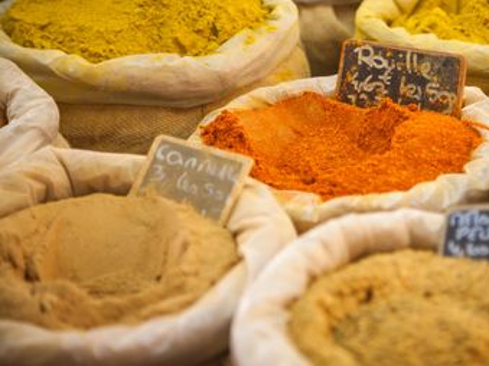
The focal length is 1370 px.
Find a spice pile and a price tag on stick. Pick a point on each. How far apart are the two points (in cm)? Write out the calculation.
Spice pile: pixel (344, 144), depth ≈ 135.3 cm
Price tag on stick: pixel (401, 77), depth ≈ 138.8 cm
Gap across the image ≈ 8.9 cm
Depth gap = 138.8 − 135.3 = 3.5 cm
Straight-line distance = √(gap across the image² + depth gap²) = √(8.9² + 3.5²) = 9.6 cm
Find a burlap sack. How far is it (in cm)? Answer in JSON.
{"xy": [420, 195], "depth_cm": 120.5}
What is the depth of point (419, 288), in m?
1.058
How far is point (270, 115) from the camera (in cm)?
138.5
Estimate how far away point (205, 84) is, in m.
1.416
